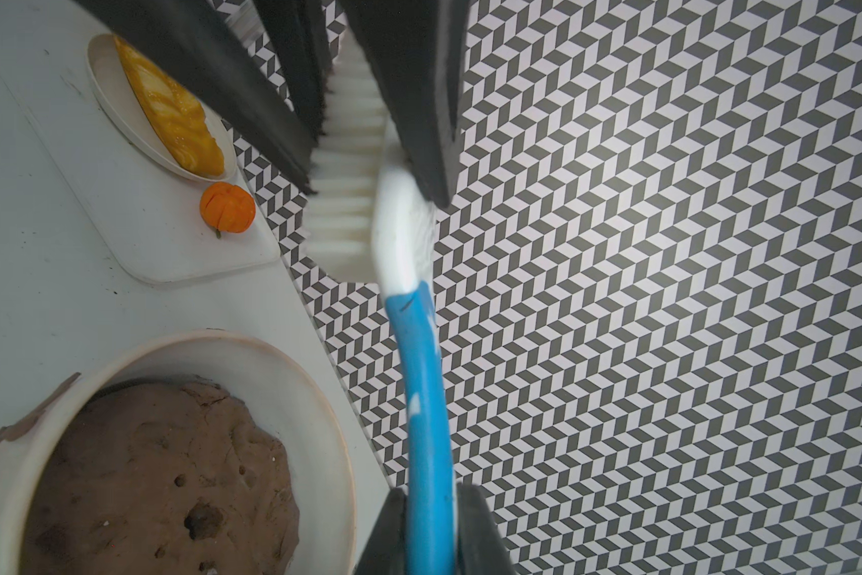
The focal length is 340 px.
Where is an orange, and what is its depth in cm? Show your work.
Position in the image: (227, 209)
Endpoints: (220, 232), (234, 185)
Size in the image = sqrt((234 - 220)^2 + (232 - 185)^2) = 49 px
Physical size: about 6.7 cm
Depth = focal length * physical size / size in the image = 340 * 6.7 / 49 = 46.5 cm
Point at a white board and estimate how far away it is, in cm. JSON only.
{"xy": [198, 248], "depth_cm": 45.8}
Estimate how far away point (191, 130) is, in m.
0.474
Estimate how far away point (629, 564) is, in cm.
54.4
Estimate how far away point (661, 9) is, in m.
0.446
